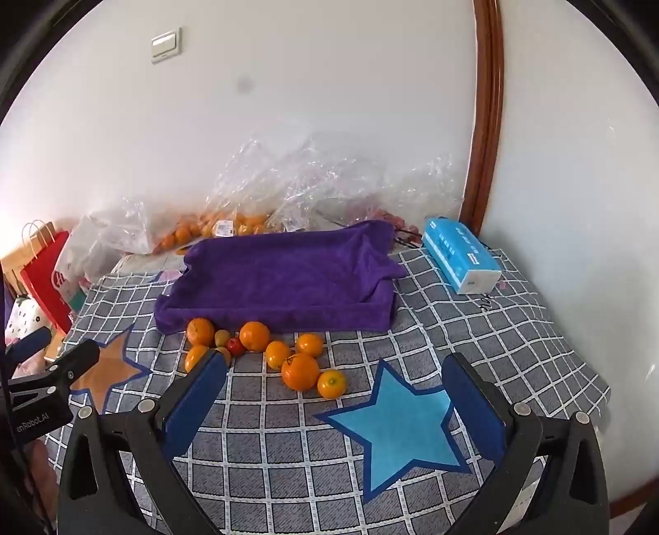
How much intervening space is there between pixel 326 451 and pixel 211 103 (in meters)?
0.68

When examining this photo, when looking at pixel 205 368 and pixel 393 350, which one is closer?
pixel 205 368

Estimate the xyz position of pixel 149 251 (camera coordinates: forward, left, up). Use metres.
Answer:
(0.461, 0.418, 0.066)

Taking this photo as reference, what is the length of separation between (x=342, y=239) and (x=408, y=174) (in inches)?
10.17

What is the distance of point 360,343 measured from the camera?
12.79 inches

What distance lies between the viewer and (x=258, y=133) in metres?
0.50

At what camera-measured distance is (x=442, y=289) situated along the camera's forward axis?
383mm

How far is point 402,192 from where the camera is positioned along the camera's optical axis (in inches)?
21.55

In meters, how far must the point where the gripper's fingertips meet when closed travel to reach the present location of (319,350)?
0.18

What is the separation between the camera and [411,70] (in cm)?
42.6

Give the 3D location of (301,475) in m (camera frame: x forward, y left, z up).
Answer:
(0.189, 0.031, -0.188)

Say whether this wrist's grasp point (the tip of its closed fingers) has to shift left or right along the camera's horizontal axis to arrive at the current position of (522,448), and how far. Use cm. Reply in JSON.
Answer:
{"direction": "right", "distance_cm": 5.1}

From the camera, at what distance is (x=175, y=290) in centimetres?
34.4

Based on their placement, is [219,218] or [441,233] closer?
[441,233]

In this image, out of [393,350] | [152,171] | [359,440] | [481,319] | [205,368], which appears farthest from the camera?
[152,171]

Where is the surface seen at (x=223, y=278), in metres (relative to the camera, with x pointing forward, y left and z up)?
(0.419, 0.197, 0.003)

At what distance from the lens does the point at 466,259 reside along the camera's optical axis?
14.32 inches

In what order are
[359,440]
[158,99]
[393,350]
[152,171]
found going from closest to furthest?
[359,440] < [393,350] < [158,99] < [152,171]

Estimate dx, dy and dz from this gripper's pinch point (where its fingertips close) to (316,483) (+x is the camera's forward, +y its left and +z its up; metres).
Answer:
(0.055, 0.018, -0.157)

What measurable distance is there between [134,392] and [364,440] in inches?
11.50

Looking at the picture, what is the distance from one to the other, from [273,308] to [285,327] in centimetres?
3.1

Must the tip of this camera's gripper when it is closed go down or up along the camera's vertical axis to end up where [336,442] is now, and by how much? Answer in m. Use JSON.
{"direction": "down", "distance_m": 0.125}

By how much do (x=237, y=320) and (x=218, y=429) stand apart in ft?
0.48

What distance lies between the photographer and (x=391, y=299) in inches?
13.39

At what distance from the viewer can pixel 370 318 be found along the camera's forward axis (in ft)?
1.08

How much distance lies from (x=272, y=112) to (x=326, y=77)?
5.85 inches

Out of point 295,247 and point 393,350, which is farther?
point 295,247
